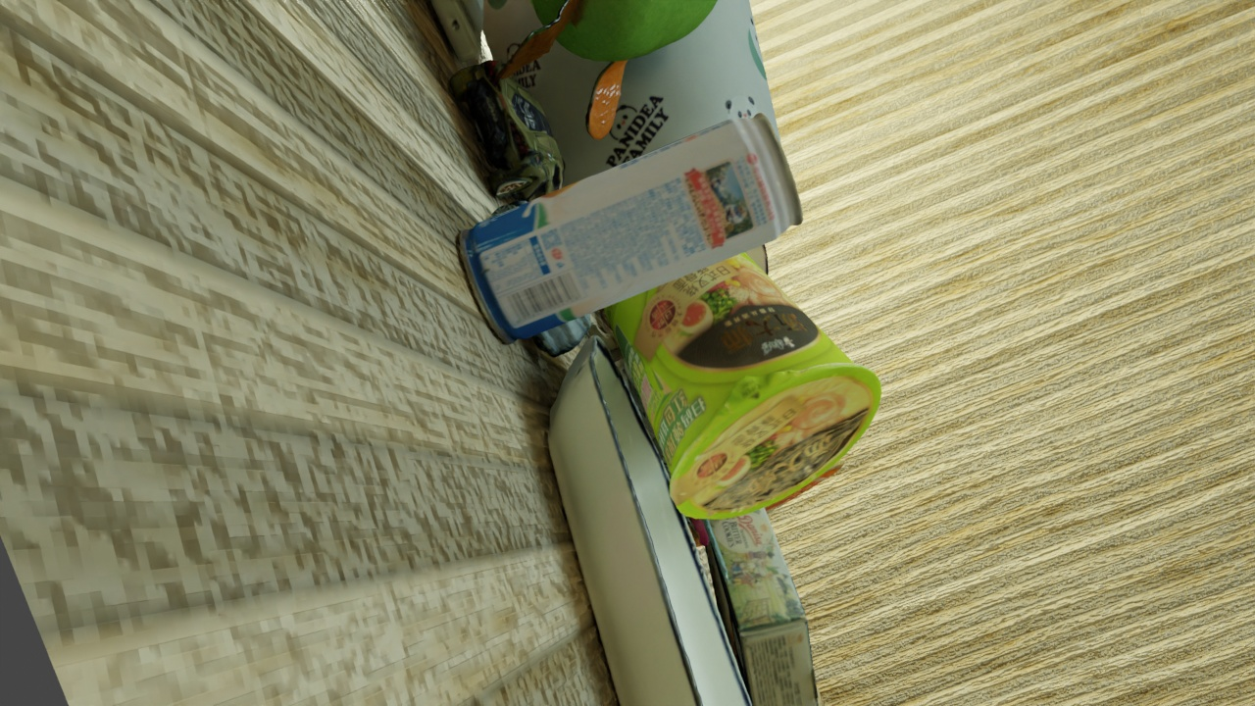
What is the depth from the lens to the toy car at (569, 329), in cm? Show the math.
Edge pixels: (492, 214), (579, 344)
Actual span parallel to the image plane ≈ 7.7 cm
Apparent span = √((579 − 492)² + (344 − 214)²) = 156 px
Focal length ≈ 900 px
Distance = focal length × actual span / apparent span = 900 × 7.7 / 156 = 44.4 cm
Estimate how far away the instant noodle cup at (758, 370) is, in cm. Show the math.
Edge pixels: (711, 265), (797, 496)
Actual span parallel to the image plane ≈ 12.4 cm
Apparent span = √((797 − 711)² + (496 − 265)²) = 246 px
Distance = focal length × actual span / apparent span = 900 × 12.4 / 246 = 45.4 cm
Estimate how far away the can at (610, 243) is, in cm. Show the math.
Edge pixels: (473, 291), (789, 165)
Actual span parallel to the image plane ≈ 14.2 cm
Apparent span = √((789 − 473)² + (291 − 165)²) = 340 px
Distance = focal length × actual span / apparent span = 900 × 14.2 / 340 = 37.6 cm
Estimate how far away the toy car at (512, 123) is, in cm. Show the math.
Edge pixels: (481, 64), (537, 198)
Actual span parallel to the image plane ≈ 8.7 cm
Apparent span = √((537 − 481)² + (198 − 64)²) = 145 px
Distance = focal length × actual span / apparent span = 900 × 8.7 / 145 = 54.0 cm
